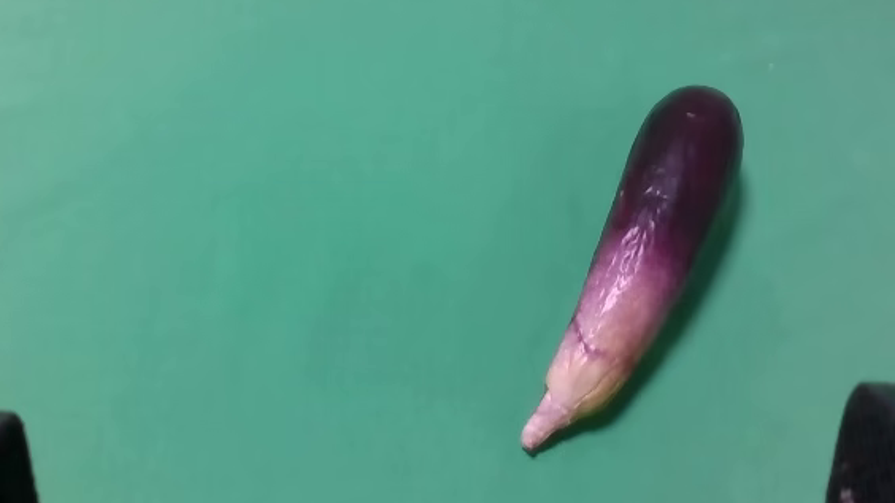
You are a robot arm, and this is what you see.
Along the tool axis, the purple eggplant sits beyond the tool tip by 22.2 cm.
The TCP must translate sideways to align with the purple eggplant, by 9.0 cm to the right.
